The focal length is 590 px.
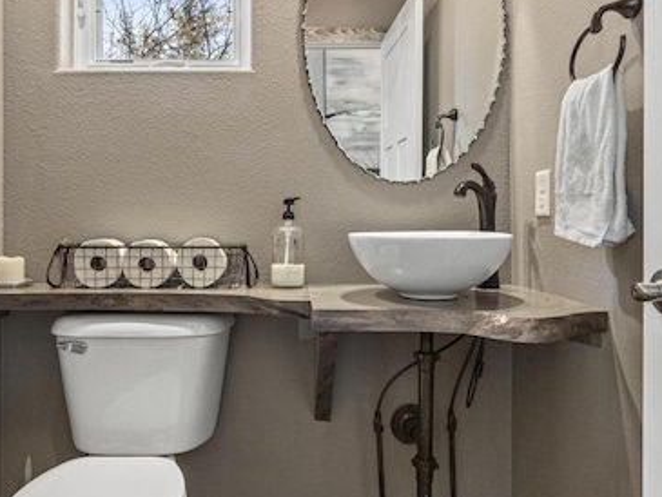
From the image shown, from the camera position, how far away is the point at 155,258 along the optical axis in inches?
67.0

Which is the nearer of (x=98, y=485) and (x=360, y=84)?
(x=98, y=485)

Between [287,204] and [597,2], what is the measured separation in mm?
910

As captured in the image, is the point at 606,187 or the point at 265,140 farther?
the point at 265,140

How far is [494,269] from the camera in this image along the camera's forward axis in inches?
57.7

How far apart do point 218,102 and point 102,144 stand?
0.37 metres

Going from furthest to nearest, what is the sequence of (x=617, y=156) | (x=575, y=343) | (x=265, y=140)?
1. (x=265, y=140)
2. (x=575, y=343)
3. (x=617, y=156)

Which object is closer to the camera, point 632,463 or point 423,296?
point 632,463

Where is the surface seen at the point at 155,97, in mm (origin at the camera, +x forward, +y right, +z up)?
(1742, -538, 461)

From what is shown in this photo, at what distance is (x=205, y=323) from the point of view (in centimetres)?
159

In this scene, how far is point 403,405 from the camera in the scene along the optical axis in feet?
6.08

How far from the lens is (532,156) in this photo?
1.69 meters

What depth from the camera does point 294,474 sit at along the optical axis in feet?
6.01

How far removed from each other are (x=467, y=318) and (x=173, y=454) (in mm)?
893

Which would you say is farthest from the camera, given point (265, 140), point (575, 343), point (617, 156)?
point (265, 140)

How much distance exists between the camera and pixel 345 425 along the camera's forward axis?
1.84m

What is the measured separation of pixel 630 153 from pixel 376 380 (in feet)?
3.20

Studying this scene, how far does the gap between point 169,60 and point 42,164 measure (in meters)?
0.52

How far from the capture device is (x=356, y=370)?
6.04 ft

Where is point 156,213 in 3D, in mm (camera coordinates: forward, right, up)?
(1758, -534, 108)

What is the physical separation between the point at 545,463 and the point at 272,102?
1267 mm

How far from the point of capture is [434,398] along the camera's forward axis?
6.04 feet

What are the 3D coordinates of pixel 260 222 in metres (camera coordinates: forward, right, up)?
(1.79, -0.22, 0.08)
